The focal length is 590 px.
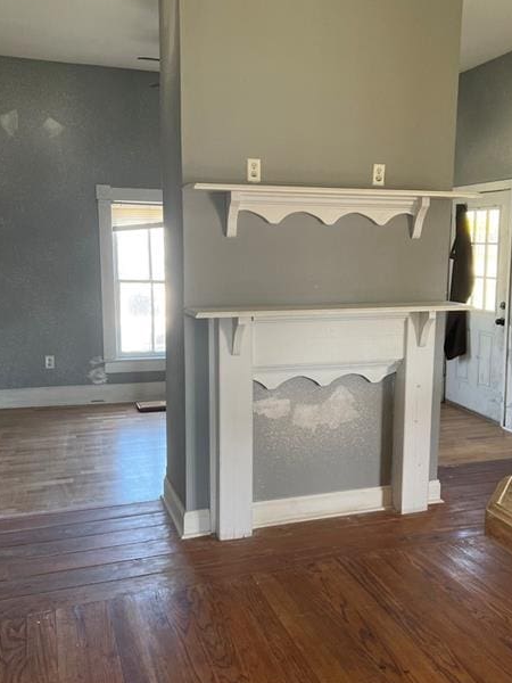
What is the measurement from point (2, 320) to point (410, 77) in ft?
12.2

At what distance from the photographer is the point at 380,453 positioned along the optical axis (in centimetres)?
309

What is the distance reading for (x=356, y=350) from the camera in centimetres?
287

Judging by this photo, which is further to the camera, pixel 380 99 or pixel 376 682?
pixel 380 99

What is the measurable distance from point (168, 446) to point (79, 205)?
269 centimetres

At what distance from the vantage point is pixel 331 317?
9.14 feet

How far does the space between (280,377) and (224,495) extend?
1.98 feet

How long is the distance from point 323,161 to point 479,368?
9.28 ft

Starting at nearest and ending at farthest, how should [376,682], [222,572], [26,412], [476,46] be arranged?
[376,682] < [222,572] < [476,46] < [26,412]

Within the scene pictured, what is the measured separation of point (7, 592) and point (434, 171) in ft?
8.90

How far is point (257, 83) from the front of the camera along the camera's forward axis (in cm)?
263

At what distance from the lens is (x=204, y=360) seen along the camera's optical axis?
2746 millimetres

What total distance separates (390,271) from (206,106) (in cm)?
120

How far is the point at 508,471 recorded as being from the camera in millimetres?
3637

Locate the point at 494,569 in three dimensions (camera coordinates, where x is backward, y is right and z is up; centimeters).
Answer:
(-252, 102, -98)

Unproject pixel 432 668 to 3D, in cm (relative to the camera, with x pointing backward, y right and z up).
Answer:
(-193, 58, -107)

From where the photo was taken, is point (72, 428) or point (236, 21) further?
point (72, 428)

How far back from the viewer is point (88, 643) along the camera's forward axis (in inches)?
81.4

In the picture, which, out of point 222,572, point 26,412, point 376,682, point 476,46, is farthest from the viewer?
point 26,412

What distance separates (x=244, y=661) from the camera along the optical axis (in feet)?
6.47

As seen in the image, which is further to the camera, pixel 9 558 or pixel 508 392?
pixel 508 392

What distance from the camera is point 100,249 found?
508cm

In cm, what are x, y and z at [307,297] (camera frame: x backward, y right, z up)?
(-285, 25, 21)
